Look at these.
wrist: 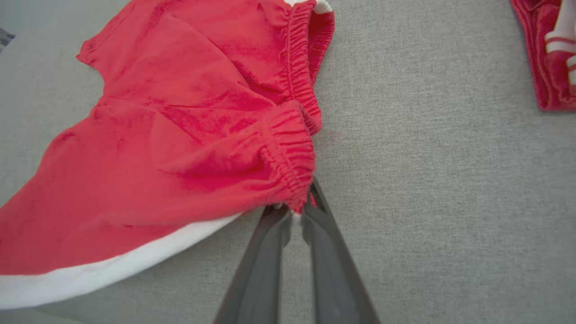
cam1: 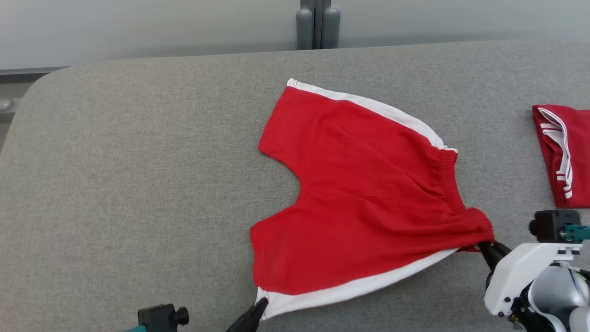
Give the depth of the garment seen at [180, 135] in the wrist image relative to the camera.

Close to 174 millimeters.

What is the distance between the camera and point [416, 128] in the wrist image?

Approximately 158 millimeters.

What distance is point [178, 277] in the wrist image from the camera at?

176 millimeters from the camera.

